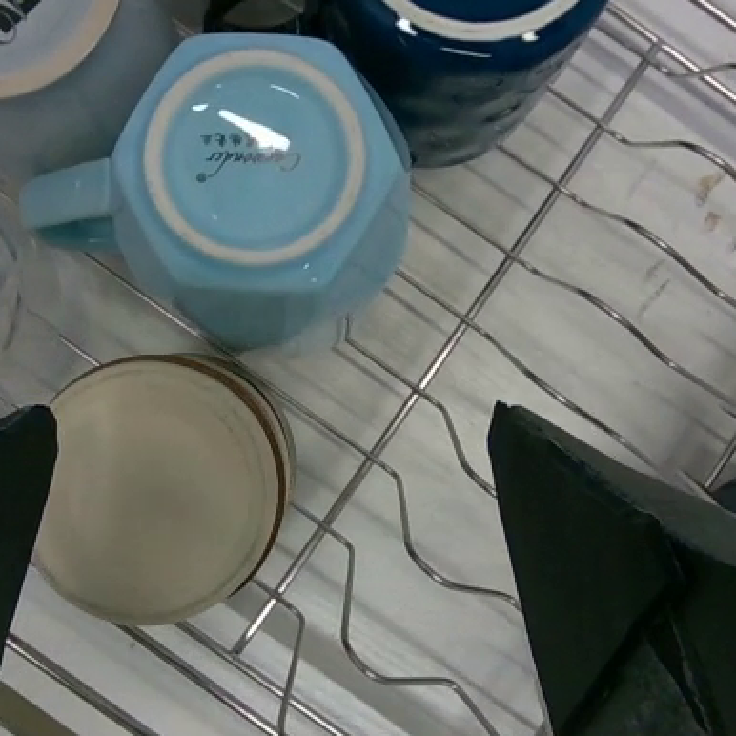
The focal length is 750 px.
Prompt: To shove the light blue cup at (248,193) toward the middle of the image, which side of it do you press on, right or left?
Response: Left.

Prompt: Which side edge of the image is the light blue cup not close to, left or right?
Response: Right.

